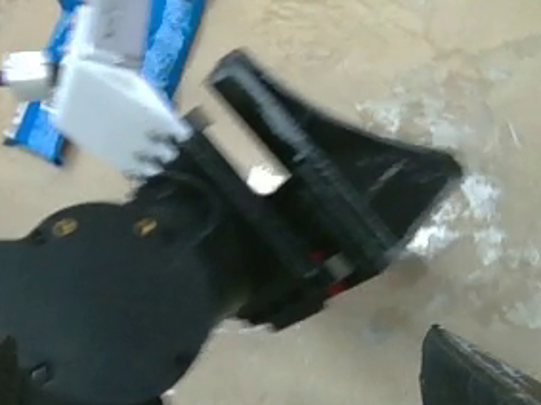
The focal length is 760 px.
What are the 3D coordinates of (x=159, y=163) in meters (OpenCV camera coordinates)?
(-0.046, -0.016, 0.308)

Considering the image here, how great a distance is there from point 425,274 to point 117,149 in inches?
8.02

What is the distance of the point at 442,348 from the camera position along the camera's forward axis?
0.138m

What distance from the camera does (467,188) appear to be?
0.440 metres

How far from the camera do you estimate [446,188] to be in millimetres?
328

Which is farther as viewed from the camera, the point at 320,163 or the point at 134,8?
the point at 134,8

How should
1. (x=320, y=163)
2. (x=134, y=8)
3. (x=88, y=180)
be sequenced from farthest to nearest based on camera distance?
(x=88, y=180) > (x=134, y=8) > (x=320, y=163)

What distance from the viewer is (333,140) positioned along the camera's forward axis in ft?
0.999

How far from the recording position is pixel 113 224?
0.662 feet

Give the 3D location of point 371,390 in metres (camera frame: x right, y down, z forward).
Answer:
(0.058, 0.108, 0.428)

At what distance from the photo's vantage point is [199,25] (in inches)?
21.22

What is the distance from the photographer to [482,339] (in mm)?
415

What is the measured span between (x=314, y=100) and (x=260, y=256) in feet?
0.712

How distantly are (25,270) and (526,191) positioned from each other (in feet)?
1.036

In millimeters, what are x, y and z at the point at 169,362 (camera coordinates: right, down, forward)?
(-27, 42, 193)

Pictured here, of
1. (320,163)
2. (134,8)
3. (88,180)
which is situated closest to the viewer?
(320,163)

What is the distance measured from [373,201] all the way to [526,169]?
0.532 feet

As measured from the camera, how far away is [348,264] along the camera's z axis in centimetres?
28.8

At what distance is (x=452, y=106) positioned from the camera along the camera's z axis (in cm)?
45.6

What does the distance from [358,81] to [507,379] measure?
385 mm
